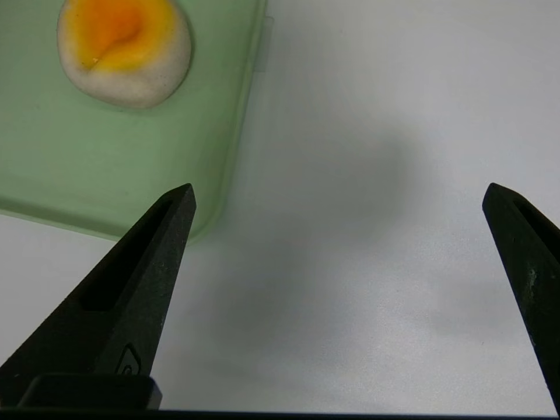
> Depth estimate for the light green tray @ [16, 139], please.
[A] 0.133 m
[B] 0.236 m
[B]
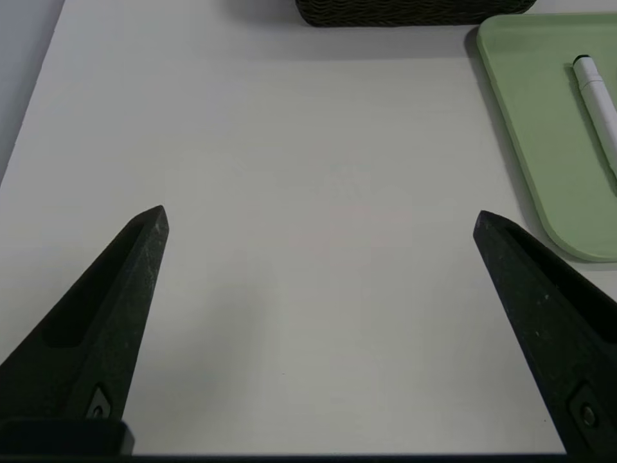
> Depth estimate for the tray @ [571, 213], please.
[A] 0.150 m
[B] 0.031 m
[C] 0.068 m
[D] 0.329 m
[D]
